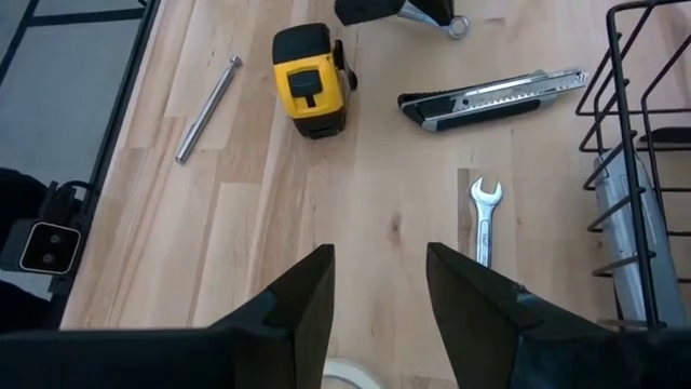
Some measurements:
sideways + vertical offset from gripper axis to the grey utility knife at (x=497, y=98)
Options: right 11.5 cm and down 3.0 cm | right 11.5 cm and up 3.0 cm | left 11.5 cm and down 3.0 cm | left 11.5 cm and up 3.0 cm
right 11.5 cm and up 3.0 cm
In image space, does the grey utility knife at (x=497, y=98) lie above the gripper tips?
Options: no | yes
yes
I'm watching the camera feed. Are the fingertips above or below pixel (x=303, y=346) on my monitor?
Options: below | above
above
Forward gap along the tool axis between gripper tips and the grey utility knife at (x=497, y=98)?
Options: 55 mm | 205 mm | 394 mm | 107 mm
205 mm
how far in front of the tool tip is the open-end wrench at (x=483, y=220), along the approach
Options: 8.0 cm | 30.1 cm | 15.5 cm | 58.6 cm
15.5 cm
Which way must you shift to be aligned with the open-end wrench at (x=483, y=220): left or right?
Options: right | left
right
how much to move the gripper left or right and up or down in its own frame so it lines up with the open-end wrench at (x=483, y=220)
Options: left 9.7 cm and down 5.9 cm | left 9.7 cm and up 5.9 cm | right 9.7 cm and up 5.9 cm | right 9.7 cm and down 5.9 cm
right 9.7 cm and down 5.9 cm
